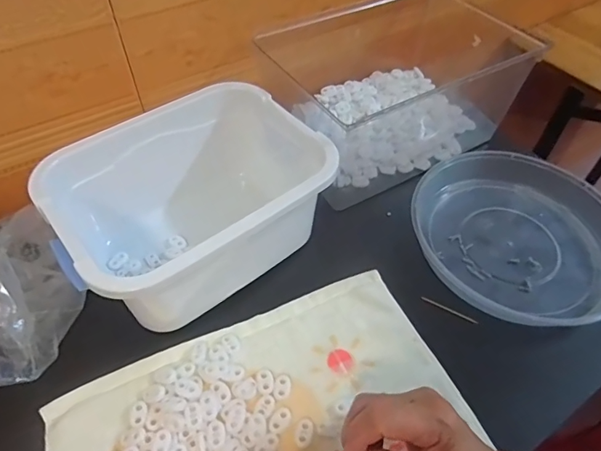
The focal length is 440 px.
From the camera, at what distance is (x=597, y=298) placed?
46.8cm

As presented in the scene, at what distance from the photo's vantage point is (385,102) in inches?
24.73

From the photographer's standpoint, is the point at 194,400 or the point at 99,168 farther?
the point at 99,168

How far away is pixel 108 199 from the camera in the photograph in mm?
482

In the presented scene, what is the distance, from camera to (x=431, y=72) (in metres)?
0.783

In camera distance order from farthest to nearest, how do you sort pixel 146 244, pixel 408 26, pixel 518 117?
1. pixel 518 117
2. pixel 408 26
3. pixel 146 244

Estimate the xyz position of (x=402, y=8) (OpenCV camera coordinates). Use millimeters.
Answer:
(145, -309, 629)

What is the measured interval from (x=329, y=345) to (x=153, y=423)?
6.67 inches

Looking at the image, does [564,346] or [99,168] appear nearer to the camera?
[99,168]

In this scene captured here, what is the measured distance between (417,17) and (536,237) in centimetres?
36.2

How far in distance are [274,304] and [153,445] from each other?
0.219 metres

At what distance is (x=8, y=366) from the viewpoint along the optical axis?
0.333 meters

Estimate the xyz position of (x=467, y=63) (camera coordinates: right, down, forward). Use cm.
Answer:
(29.9, -28.9, 78.8)

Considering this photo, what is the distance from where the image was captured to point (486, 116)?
64.5cm

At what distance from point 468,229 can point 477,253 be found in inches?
1.38

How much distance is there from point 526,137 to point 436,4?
0.987m

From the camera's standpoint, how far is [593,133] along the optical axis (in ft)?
4.815

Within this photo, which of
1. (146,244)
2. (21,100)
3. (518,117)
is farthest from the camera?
(518,117)

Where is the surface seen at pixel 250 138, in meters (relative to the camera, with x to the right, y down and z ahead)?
(-0.058, -0.102, 0.517)

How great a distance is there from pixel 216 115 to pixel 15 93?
0.201 meters

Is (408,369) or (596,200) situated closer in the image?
(408,369)

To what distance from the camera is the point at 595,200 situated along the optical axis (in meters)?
0.521

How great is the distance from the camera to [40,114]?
0.465 meters
